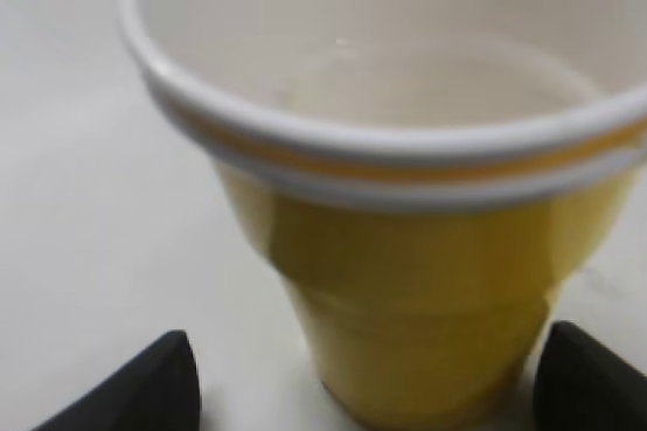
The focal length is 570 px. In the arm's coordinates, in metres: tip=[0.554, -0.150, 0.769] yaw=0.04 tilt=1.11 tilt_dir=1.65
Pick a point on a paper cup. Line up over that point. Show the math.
Paper cup: pixel (409, 234)
Where the gripper would land: (371, 384)
Gap right in the picture: about 0.008 m
Gap up in the picture: about -0.017 m (as if seen from straight overhead; perspective puts the point's pixel above the landing spot)
Picture right, in the arm's axes = (cos(yaw), sin(yaw)) = (cos(0.04), sin(0.04)) = (0.999, 0.040)
Picture up, in the arm's axes = (-sin(yaw), cos(yaw)) = (-0.040, 0.999)
Move = gap right * picture right + gap up * picture up = 0.008 * (0.999, 0.040) + (-0.017) * (-0.040, 0.999) = (0.009, -0.017) m
Goal = tip + move = (0.554, -0.150) + (0.009, -0.017) = (0.563, -0.167) m
Distance to move = sqrt(0.009^2 + (-0.017)^2) = 0.019 m
Lined up before the move (within 0.02 m)? 0.019 < 0.02, so yes
